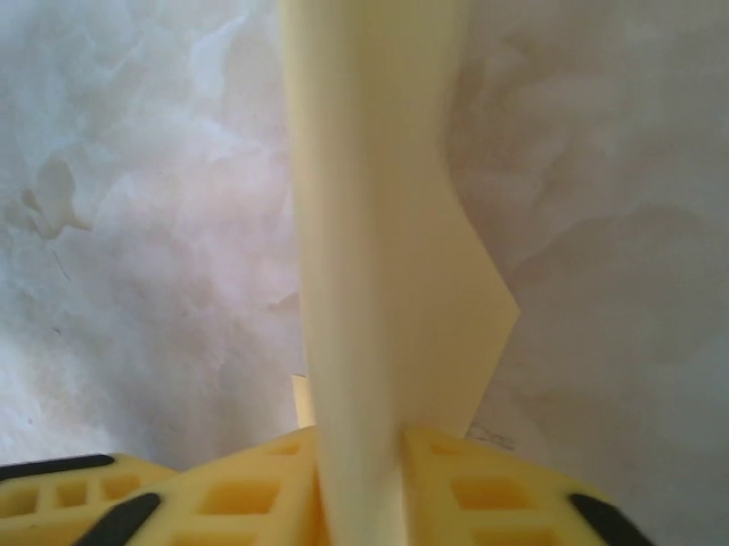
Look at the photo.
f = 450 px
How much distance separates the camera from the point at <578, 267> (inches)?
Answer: Approx. 3.0 in.
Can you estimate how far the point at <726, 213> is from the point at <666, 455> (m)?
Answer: Approx. 0.042 m.
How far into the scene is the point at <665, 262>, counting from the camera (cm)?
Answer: Approx. 7.1 cm.
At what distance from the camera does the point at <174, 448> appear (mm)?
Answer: Approx. 155 mm.
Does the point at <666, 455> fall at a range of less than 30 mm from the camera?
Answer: No.
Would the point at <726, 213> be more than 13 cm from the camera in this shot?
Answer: No.
